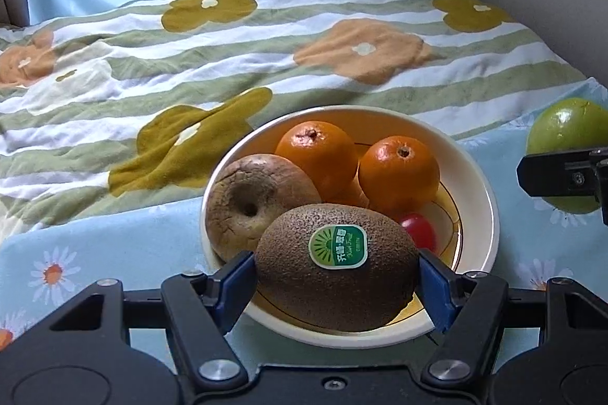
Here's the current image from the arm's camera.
If the two objects were actually the same size, which would look smaller in the image, the brownish apple or the brown kiwi?
Answer:
the brownish apple
Suppose a person claims the brownish apple is closer to the lens than the brown kiwi. Is that person wrong or right?
Answer:
wrong
Measuring distance in pixels from the image's bottom edge, which of the brown kiwi or the brownish apple is closer?
Answer:
the brown kiwi
Splitting the image down the middle and listing items per half, on which half's list, left or right, does the cream bowl at <485, 220> not appear?
Answer:
left
